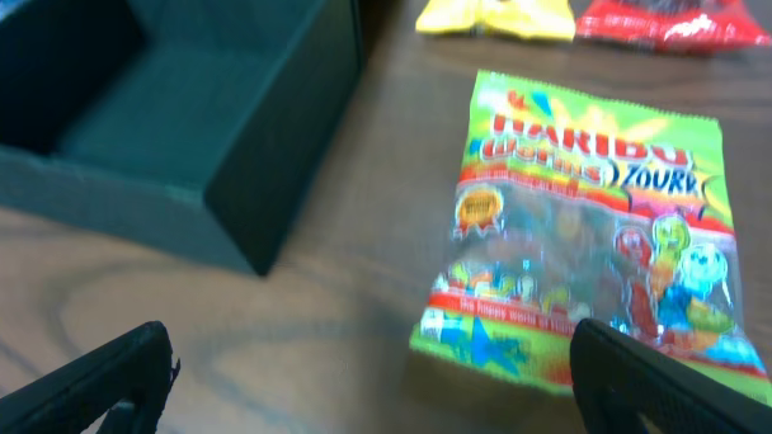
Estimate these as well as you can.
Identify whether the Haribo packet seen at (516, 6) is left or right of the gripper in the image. Right, I think.
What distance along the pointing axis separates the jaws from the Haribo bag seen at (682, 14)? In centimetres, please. It's 22.7 cm.
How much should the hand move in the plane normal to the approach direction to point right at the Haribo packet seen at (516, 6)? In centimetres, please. Move the gripper 10.7 cm right and 7.7 cm up.
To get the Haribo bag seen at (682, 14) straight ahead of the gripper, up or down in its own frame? In the end effector's frame, pointing straight at the Haribo bag seen at (682, 14) requires the gripper to move up.
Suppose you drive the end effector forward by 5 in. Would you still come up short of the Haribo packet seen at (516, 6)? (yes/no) Yes
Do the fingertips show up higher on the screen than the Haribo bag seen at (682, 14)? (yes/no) No.
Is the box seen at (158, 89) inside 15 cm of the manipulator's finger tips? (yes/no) No
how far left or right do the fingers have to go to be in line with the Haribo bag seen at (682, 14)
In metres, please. About 0.209 m right.
